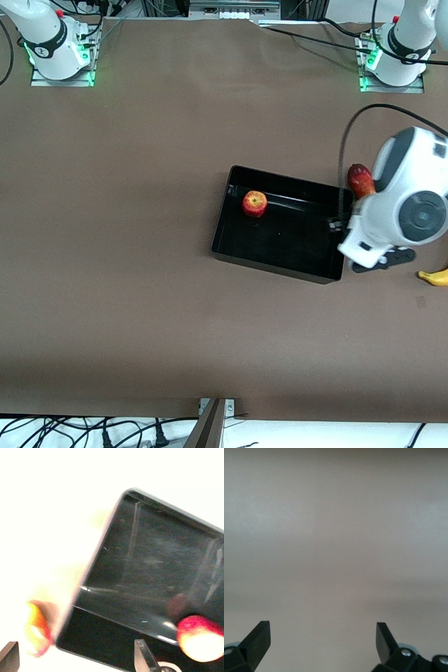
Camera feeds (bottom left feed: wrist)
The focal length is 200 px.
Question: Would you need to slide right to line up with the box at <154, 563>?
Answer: Yes

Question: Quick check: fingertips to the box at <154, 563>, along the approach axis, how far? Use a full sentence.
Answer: Projected onto the approach axis, the distance from the fingertips to the box at <154, 563> comes to 17.3 cm.

